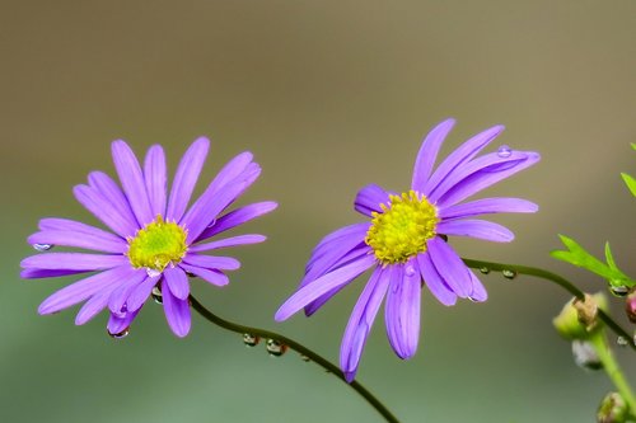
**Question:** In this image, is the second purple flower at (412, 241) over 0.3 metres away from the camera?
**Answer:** no

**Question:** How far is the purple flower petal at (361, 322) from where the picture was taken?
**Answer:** about 0.138 metres

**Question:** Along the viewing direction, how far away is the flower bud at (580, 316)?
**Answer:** about 0.141 metres

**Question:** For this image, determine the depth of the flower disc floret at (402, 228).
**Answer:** about 0.147 metres

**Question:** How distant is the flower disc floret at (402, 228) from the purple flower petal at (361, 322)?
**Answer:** about 0.012 metres

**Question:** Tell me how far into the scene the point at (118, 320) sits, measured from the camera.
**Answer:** about 0.139 metres

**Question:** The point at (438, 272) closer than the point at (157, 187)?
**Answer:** yes

